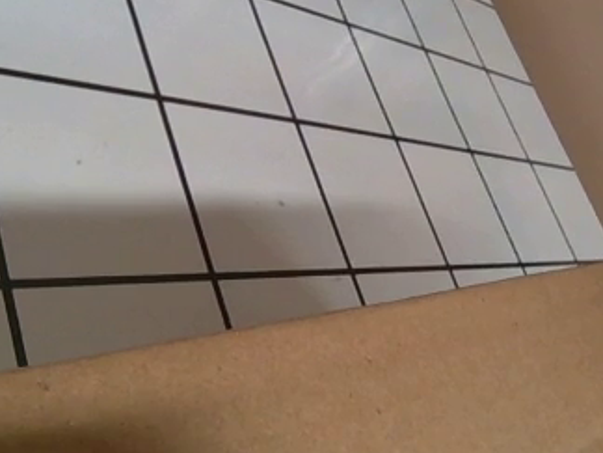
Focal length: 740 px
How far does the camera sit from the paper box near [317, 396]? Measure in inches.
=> 5.0 in.
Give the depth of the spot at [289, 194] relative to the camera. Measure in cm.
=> 41.0 cm.
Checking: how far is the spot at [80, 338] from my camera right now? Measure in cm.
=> 28.3 cm.
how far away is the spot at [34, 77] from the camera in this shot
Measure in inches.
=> 13.0 in.
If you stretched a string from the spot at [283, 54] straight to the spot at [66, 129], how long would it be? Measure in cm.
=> 18.7 cm.
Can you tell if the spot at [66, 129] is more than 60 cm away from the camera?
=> Nope.
